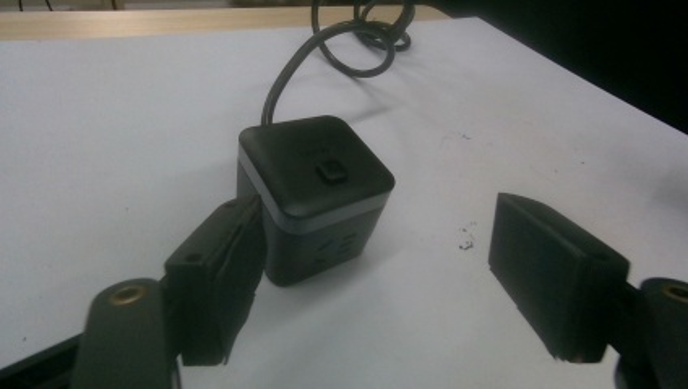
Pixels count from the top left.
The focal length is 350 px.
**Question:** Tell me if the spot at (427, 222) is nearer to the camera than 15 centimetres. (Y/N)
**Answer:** N

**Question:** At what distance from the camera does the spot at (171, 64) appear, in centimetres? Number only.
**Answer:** 28.6

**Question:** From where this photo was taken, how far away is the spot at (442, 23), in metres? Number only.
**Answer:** 0.522

